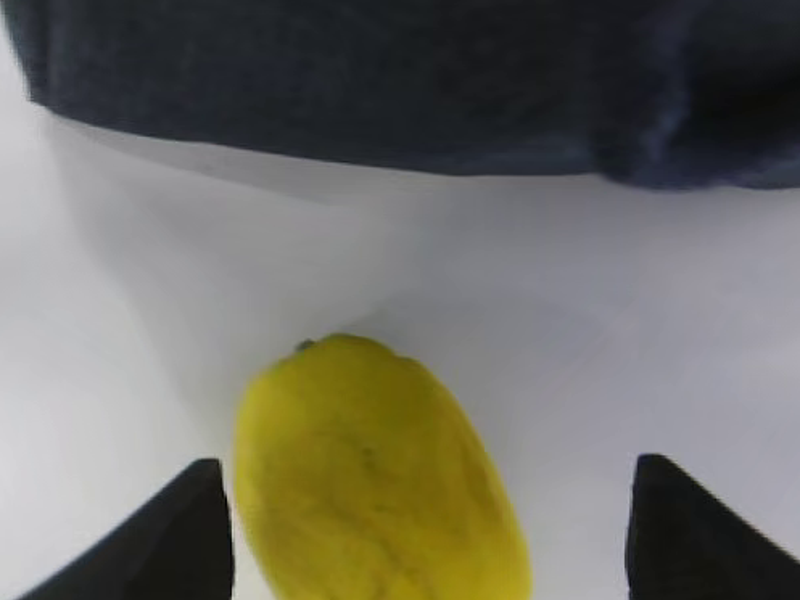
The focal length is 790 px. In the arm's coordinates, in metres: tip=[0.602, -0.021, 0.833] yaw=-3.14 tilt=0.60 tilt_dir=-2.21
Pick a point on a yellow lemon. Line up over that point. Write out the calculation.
Yellow lemon: at (385, 534)
Going straight down, the gripper lands at: (413, 505)
Offset right in the picture ~ -0.005 m
Offset up in the picture ~ -0.004 m
Picture right, in the arm's axes = (cos(yaw), sin(yaw)) = (cos(-3.14), sin(-3.14)) = (-1.000, -0.002)
Picture up, in the arm's axes = (-sin(yaw), cos(yaw)) = (0.002, -1.000)
Move = offset right * picture right + offset up * picture up = -0.005 * (-1.000, -0.002) + (-0.004) * (0.002, -1.000) = (0.005, 0.004) m
Target = tip + move = (0.602, -0.021) + (0.005, 0.004) = (0.607, -0.017) m
Length of the move = sqrt(0.005**2 + 0.004**2) = 0.006 m
Lined up before the move (within 0.02 m)? 0.006 < 0.02, so yes
